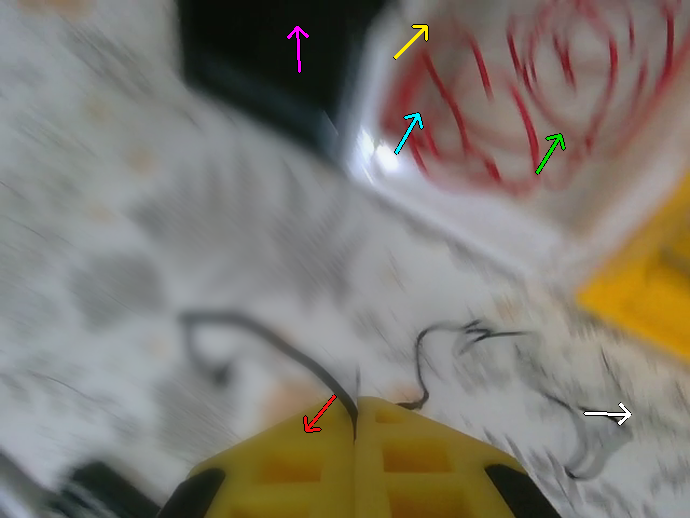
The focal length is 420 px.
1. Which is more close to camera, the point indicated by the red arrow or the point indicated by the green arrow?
point indicated by the red arrow
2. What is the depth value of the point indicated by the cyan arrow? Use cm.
20.1
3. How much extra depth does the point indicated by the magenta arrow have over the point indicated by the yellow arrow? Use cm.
8.7
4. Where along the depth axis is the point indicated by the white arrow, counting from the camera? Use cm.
19.5
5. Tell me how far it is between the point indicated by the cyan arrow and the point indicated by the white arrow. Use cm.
17.3
